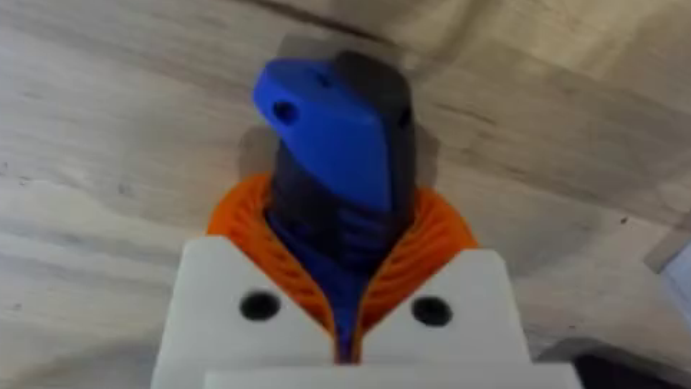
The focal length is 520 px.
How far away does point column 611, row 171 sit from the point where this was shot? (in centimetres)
~21.8cm
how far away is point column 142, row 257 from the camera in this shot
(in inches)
~8.9in
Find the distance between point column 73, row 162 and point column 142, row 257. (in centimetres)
~5.3cm
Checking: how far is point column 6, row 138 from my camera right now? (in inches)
~7.2in
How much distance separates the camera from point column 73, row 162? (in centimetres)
~19.3cm
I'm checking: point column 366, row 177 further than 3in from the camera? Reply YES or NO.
YES
